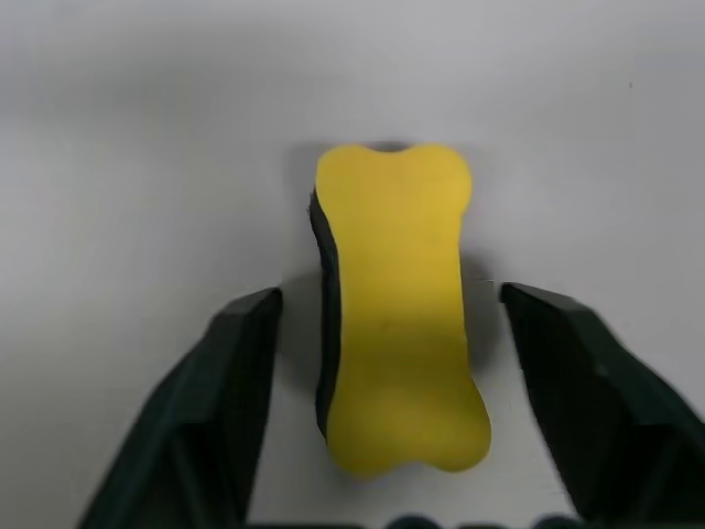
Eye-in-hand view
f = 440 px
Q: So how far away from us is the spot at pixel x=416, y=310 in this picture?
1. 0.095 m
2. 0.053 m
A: 1
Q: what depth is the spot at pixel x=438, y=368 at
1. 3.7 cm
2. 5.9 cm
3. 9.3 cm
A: 3
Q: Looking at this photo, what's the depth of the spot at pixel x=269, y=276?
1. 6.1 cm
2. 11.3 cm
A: 2
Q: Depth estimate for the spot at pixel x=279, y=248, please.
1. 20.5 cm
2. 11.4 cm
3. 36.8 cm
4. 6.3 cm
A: 2
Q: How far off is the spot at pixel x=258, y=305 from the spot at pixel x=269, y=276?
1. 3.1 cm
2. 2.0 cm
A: 1
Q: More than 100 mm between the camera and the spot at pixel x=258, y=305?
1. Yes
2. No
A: 2
